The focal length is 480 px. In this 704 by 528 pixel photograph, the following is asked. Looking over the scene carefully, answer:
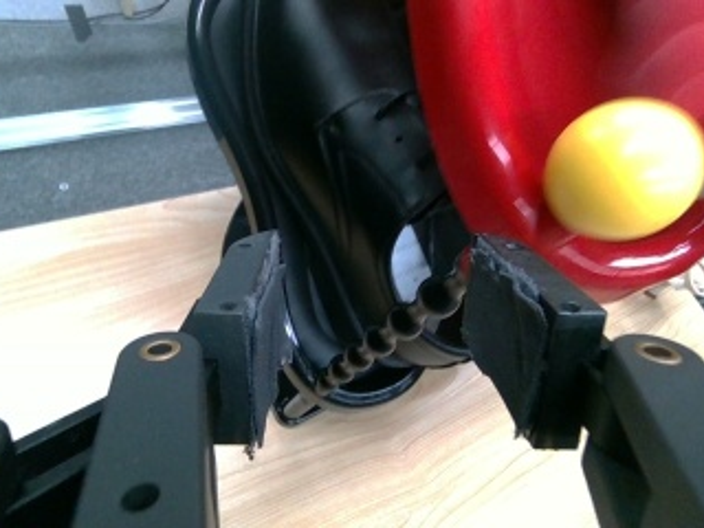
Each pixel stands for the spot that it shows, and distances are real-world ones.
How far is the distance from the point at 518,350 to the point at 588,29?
12.9 cm

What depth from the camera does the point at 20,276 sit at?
14.82 inches

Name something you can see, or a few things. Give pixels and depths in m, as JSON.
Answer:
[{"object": "yellow ball", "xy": [623, 168], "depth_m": 0.105}]

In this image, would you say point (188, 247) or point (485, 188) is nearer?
point (485, 188)

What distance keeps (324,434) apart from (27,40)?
55.68 inches

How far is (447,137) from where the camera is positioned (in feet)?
0.438

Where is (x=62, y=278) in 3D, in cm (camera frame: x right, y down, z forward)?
(-24.3, 1.2, 38.7)

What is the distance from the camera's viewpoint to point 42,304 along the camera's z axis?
0.373 metres

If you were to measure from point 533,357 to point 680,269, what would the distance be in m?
0.100

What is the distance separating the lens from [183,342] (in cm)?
7.2

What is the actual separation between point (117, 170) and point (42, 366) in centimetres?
93.3

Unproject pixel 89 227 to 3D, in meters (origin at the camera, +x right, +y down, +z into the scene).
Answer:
(-0.235, -0.032, 0.413)

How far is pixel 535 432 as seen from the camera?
83 mm

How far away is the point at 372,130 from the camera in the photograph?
0.824ft

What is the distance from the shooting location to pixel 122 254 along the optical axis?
1.356 ft

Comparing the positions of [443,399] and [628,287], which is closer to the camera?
[628,287]

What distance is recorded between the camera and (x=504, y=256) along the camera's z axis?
96 mm

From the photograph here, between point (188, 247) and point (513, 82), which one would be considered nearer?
point (513, 82)
